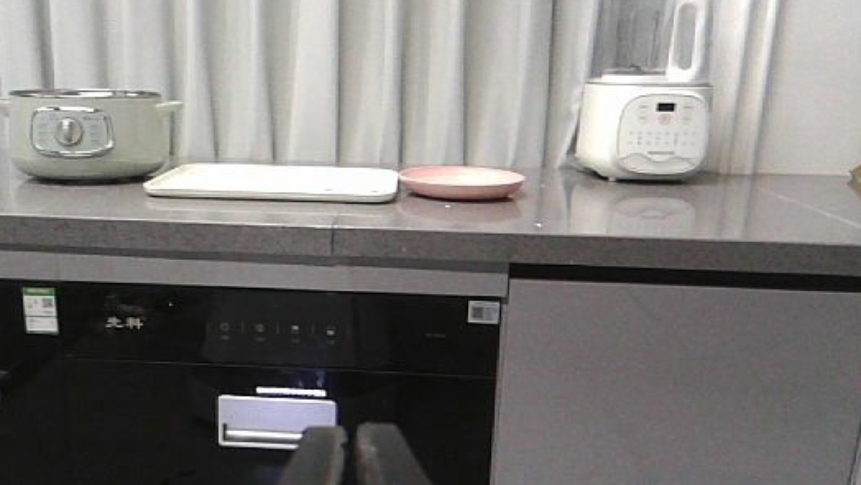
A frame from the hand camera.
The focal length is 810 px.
Please report the distance between the lens and the pink plate. No need to be exact. It's roughly 123 cm from the lens.
What distance is the pot from the camera at? No need to be exact. I'd say 126 cm.
is the pot over 9 cm wide
Answer yes or no. Yes.
How far does the camera sit from the white blender appliance? No need to be exact. It's 137 cm away.
